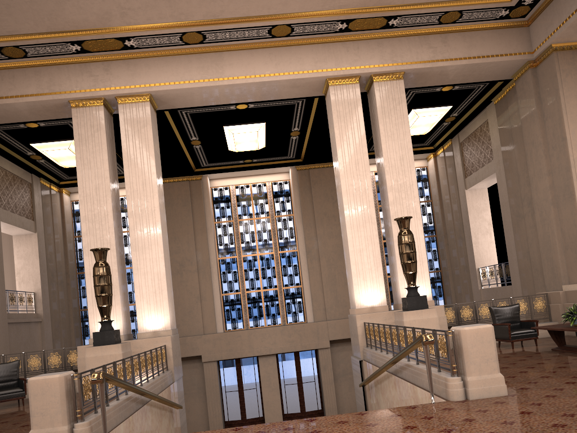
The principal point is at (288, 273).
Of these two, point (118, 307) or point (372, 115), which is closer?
point (118, 307)

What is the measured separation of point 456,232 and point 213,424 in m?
10.7

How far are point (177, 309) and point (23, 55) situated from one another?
9.18m

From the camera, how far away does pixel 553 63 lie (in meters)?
10.9

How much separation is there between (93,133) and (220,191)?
25.2ft

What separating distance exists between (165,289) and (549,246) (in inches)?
348

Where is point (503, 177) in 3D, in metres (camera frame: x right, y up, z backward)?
(5.92, 2.65, -13.68)

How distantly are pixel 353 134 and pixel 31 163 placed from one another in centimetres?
1007

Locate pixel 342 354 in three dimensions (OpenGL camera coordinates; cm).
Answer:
(195, -290, -1785)

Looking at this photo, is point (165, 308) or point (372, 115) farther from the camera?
point (372, 115)

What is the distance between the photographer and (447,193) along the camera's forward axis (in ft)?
57.7

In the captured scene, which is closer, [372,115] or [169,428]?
[169,428]

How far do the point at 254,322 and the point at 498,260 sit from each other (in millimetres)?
9488

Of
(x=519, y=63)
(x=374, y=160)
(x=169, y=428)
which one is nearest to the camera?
(x=169, y=428)

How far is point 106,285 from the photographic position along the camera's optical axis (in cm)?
937

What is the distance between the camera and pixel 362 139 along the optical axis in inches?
443

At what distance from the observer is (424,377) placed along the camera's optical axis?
6.53m

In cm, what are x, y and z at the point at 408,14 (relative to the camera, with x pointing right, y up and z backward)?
(257, 556, -1067)

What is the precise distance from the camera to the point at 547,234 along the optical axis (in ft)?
38.1

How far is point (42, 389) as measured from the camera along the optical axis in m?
5.40

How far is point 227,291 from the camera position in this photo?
59.7 ft

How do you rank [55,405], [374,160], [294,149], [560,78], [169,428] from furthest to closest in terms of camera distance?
[374,160] → [294,149] → [560,78] → [169,428] → [55,405]

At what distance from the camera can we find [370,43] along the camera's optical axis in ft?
37.0
